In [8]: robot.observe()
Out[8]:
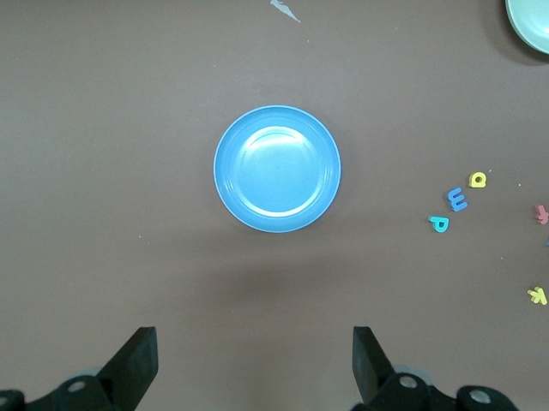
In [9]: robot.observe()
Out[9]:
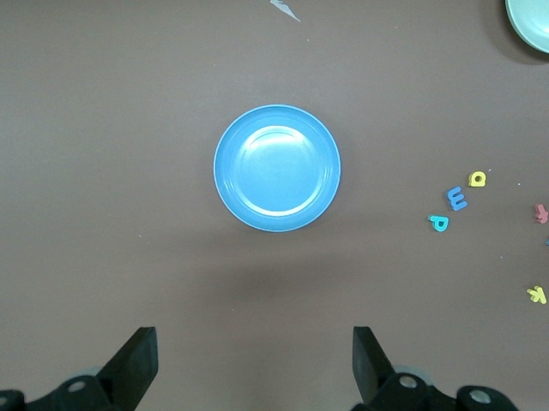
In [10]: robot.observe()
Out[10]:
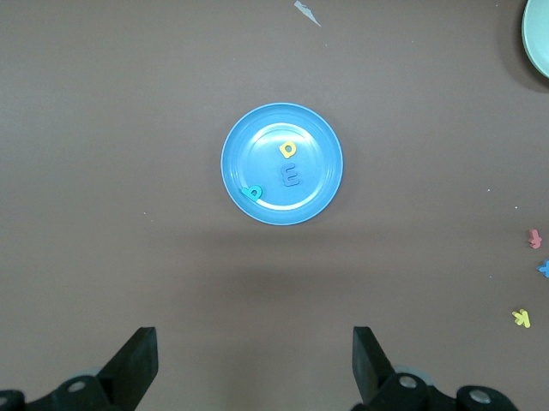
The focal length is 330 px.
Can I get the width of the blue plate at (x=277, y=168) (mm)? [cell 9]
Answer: 199
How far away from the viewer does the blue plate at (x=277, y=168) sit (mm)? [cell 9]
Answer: 534
